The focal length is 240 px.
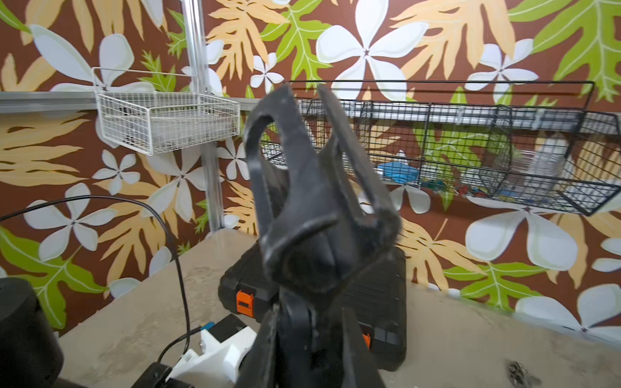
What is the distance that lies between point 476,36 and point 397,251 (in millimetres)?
436

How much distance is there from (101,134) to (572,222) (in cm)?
96.6

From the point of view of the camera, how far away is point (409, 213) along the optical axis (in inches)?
23.54

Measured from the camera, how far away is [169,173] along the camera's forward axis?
0.67 metres

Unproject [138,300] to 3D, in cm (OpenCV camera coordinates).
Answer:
(-38.9, 22.4, 53.9)

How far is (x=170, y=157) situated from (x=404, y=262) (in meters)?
0.66

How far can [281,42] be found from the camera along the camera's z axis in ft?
1.89

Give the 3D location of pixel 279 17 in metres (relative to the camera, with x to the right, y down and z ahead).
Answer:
(-0.074, -0.389, 0.559)

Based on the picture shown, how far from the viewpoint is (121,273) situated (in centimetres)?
59.3

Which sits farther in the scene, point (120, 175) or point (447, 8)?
point (120, 175)

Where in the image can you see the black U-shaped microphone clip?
(314, 181)

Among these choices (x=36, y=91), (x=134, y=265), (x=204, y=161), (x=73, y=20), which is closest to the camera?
(x=36, y=91)

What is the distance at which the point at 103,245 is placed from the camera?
21.43 inches

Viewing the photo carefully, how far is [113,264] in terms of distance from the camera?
57.1cm

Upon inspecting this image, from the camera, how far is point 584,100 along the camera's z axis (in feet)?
1.36

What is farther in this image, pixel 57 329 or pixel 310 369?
pixel 57 329

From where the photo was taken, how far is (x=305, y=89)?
0.59 m

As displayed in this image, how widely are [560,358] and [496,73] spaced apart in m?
0.49
